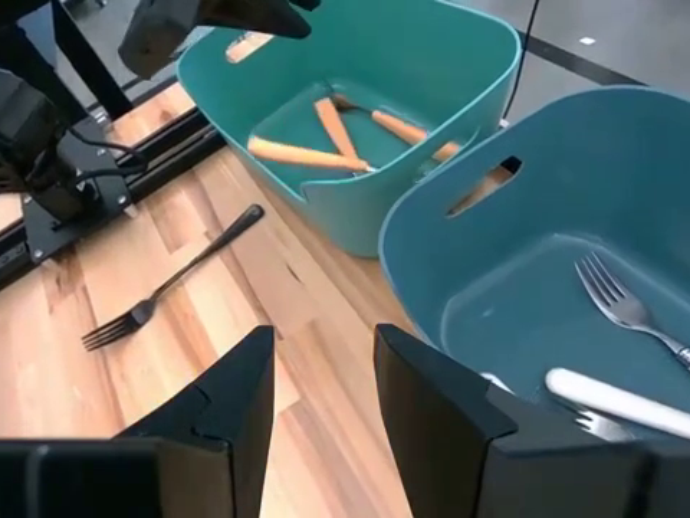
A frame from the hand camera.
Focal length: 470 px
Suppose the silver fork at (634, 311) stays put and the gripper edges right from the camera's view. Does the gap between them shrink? Yes.
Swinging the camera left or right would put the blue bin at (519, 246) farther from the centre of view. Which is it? Left.
